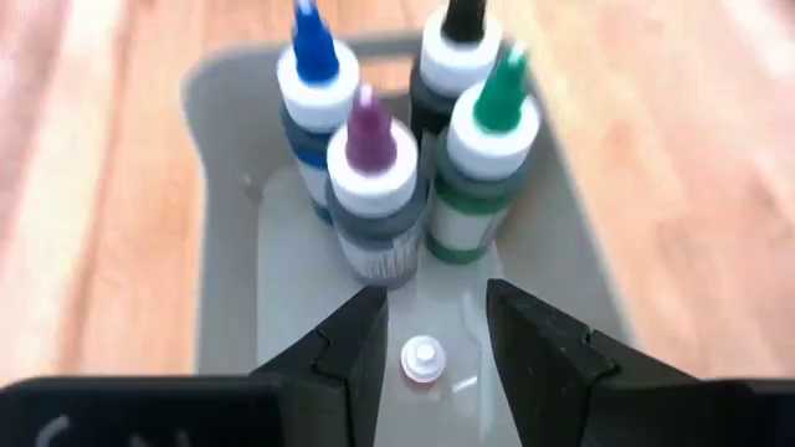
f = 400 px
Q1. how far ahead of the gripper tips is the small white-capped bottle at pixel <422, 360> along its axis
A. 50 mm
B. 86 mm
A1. A. 50 mm

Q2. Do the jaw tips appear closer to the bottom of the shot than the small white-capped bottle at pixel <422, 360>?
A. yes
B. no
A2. B. no

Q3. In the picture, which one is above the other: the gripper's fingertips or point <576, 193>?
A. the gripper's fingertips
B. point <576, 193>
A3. B. point <576, 193>

